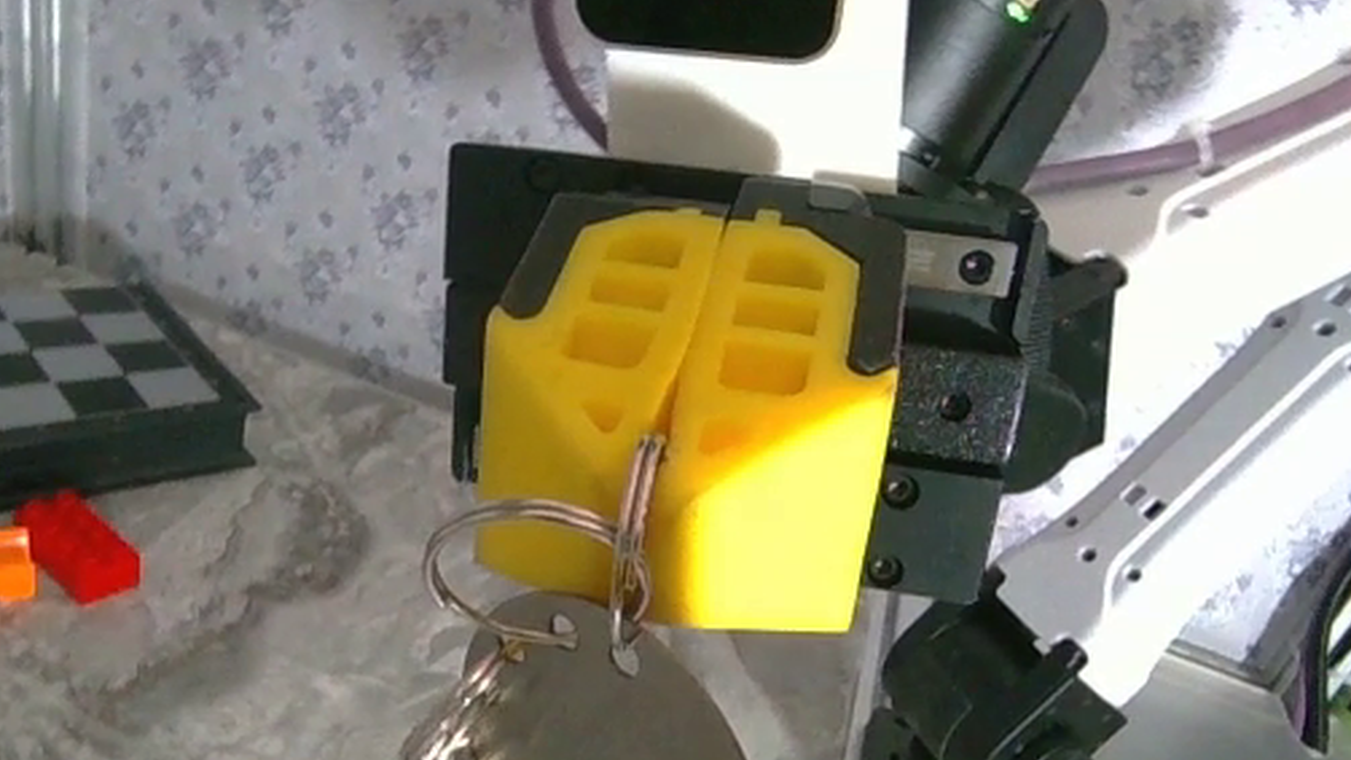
(1) Swinging the camera left or right: which one points it more at the small red block at 79,549? Format: JSON
Solution: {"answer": "left"}
(2) Nudging the small red block at 79,549 so it sits nearer the image's vertical centre line means moving it which way, left or right? Format: JSON
Solution: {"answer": "right"}
